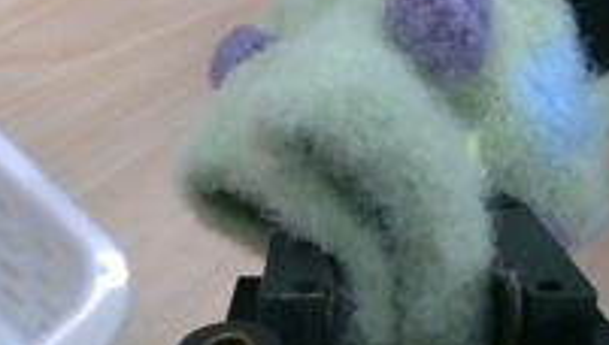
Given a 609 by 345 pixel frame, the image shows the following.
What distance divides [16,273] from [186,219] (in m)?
0.077

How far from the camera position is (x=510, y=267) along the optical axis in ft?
0.249

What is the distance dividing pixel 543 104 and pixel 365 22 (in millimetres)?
26

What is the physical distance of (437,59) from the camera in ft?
0.269

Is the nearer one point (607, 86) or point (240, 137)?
point (240, 137)

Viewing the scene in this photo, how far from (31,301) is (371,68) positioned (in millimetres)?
131

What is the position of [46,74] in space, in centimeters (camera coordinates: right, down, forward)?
(-9.8, -3.8, 25.9)

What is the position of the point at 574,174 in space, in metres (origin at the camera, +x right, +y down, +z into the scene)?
(0.039, 0.000, 0.093)

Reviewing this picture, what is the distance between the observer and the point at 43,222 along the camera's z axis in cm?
14.1

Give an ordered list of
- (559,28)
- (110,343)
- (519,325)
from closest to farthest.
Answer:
(519,325) → (559,28) → (110,343)

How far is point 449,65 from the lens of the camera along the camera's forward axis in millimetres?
82

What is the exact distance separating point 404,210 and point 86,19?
0.778ft

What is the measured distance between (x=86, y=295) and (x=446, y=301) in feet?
0.260

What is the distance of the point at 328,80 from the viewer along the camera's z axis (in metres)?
0.077

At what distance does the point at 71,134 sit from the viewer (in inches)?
9.72

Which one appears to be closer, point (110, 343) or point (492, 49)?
point (492, 49)

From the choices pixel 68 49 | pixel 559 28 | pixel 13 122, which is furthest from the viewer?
pixel 68 49

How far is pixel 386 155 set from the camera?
7.6 centimetres

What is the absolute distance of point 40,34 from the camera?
0.884 feet

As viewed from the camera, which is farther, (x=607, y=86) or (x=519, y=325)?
(x=607, y=86)

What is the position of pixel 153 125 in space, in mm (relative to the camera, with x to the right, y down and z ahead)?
(-58, -18, 260)

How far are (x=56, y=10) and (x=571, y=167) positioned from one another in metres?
0.242

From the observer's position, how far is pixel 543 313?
68mm
